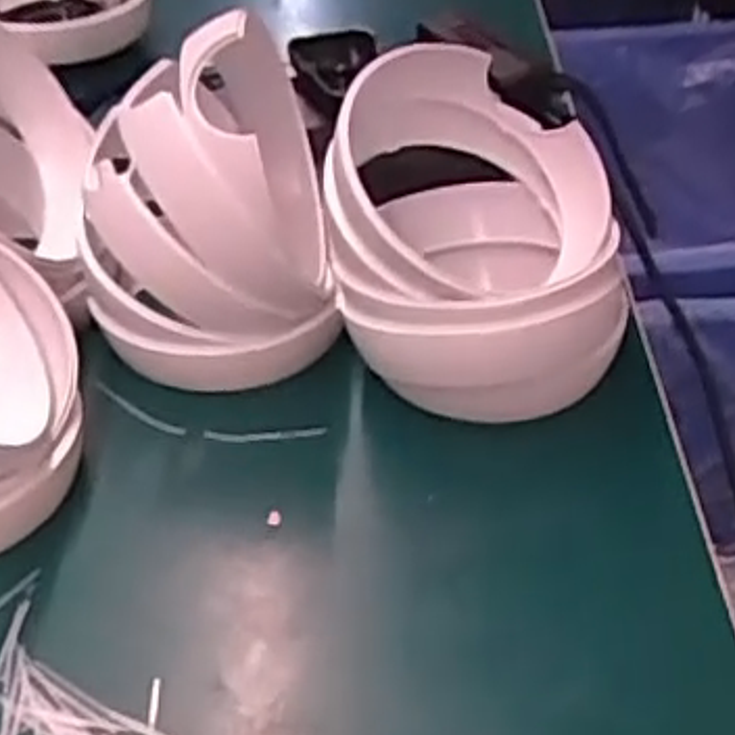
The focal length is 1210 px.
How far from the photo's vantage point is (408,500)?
477mm

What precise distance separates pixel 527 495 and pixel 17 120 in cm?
30.5

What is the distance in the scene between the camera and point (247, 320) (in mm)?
500

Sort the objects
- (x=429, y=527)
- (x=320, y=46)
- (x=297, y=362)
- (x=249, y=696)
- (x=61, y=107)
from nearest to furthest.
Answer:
(x=249, y=696), (x=429, y=527), (x=297, y=362), (x=61, y=107), (x=320, y=46)

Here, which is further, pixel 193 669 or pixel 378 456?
pixel 378 456

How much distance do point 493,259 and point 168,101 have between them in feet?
0.56

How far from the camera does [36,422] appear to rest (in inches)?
20.06

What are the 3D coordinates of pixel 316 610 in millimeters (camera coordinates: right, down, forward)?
(-18, 87, 434)

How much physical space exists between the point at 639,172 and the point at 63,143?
82.8 centimetres

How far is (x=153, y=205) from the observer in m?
0.47

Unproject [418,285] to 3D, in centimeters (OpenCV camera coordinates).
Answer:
(2.0, -3.1, 45.7)

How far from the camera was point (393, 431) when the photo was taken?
1.662ft

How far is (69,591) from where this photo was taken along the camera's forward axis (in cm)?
44.6

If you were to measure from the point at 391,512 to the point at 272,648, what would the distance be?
0.08 metres

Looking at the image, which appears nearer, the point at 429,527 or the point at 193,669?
the point at 193,669

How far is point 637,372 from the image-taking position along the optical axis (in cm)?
51.2

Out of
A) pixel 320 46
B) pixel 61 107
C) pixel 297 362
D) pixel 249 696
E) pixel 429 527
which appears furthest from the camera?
pixel 320 46

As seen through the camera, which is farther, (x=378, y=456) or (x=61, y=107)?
(x=61, y=107)

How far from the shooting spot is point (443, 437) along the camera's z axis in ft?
1.66

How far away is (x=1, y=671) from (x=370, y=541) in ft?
0.45

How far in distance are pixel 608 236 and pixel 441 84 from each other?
0.10 metres

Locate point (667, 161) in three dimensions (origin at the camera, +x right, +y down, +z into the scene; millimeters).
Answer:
(324, -222, 1299)

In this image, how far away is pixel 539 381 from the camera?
484 mm
